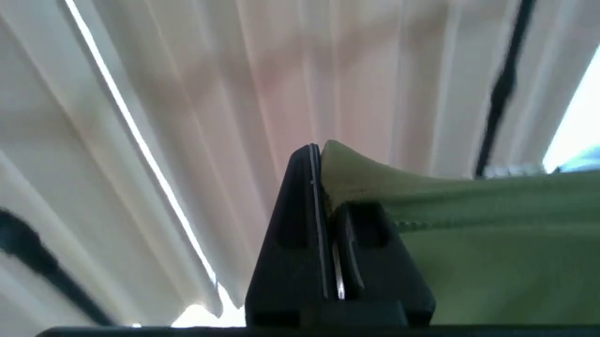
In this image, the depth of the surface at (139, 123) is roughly 60.7 cm.
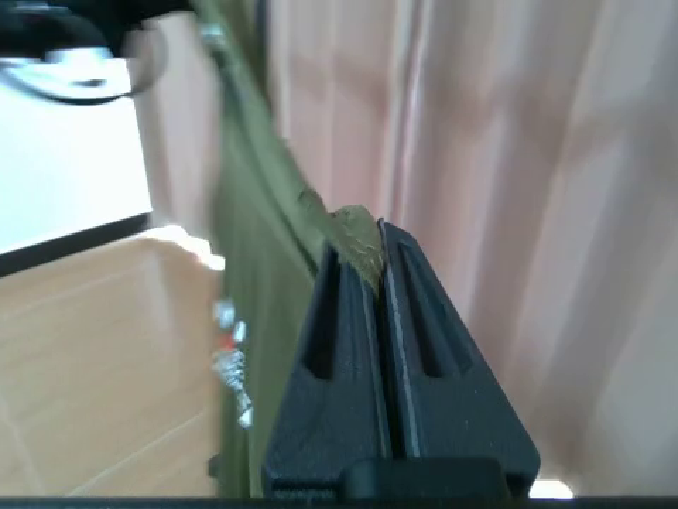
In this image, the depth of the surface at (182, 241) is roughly 171.5 cm.
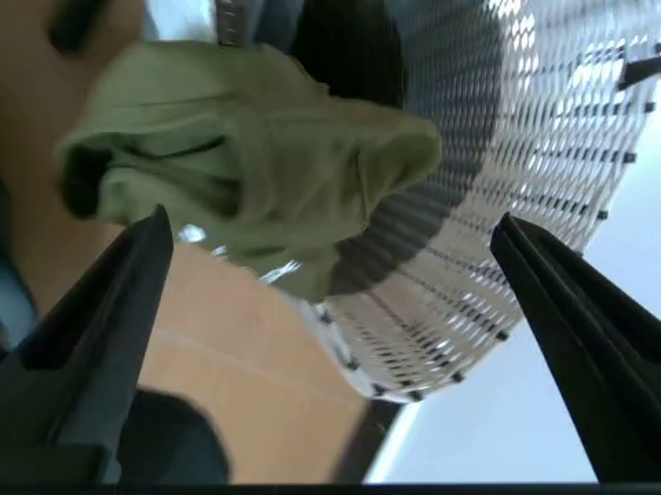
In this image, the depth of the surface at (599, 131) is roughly 39.2 cm.
